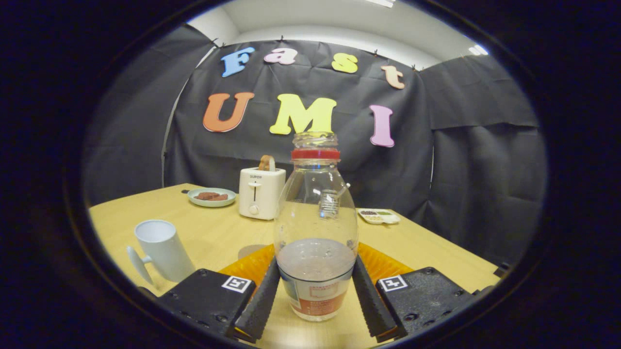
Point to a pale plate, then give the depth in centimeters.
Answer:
(211, 196), 51.9 centimeters

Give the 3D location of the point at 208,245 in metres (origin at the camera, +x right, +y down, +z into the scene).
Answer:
(-0.220, 0.155, 0.250)

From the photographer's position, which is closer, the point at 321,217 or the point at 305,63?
the point at 321,217

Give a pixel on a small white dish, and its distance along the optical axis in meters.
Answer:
(380, 216), 0.553 meters

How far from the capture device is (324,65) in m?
0.784

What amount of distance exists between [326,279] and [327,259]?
0.79 inches

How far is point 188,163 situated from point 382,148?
1.157 m

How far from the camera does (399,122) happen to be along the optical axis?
838 mm

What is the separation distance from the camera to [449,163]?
73.9 cm

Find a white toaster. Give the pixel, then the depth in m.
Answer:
(261, 193), 0.435 m

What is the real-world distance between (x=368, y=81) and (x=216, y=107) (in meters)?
0.987

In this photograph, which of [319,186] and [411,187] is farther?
[411,187]

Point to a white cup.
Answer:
(162, 249)

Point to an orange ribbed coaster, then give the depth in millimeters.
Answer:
(249, 265), 94 millimeters

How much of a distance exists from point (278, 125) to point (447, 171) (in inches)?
41.97

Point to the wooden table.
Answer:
(213, 232)

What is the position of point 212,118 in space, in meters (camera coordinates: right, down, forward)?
(-0.615, -0.420, 0.741)

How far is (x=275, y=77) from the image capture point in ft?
2.506

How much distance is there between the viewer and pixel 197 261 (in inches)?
7.37

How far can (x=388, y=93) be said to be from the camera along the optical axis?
831mm

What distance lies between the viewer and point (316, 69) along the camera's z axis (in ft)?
2.569

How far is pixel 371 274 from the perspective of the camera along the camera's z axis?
0.084 metres
